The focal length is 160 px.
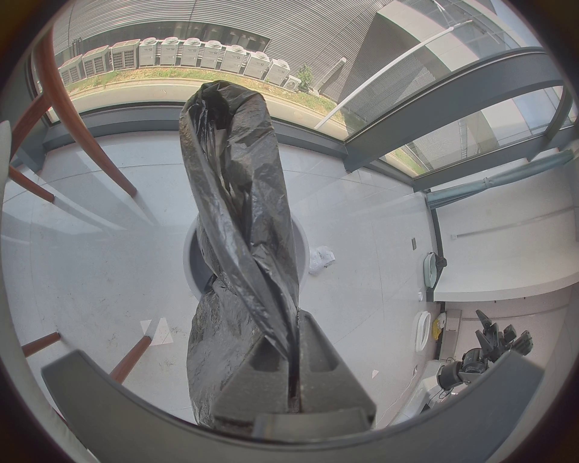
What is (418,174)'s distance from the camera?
4.682ft

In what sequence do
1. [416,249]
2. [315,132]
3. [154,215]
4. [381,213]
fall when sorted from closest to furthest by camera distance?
[154,215], [315,132], [381,213], [416,249]

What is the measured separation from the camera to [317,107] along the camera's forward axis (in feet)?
1.772

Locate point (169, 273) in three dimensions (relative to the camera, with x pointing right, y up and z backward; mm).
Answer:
(-326, -114, -354)

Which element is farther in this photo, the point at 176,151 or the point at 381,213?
the point at 381,213

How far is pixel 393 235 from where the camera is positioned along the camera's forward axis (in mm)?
1048

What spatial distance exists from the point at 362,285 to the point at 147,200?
96.7 centimetres

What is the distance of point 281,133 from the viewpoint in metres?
0.574

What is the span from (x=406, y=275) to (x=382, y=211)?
0.623 m

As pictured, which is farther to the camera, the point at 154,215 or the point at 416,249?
the point at 416,249

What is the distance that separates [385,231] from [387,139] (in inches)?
23.99

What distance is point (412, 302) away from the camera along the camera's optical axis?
113.6 cm

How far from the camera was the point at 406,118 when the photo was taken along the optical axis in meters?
0.500

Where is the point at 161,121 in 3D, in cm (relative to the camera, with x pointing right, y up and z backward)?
(-40.4, 35.0, -34.0)

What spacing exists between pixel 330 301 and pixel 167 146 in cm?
84.2

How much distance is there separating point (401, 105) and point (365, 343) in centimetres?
123.5

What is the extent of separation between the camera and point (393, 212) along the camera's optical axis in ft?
3.657

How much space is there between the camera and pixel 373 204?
0.951 m

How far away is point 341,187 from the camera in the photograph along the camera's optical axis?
31.22 inches

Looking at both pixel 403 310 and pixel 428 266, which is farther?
pixel 428 266

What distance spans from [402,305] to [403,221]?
0.723 m

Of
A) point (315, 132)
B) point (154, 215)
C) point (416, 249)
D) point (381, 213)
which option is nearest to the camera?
point (154, 215)

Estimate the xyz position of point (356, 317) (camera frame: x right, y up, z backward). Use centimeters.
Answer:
(34.3, -43.7, -69.8)
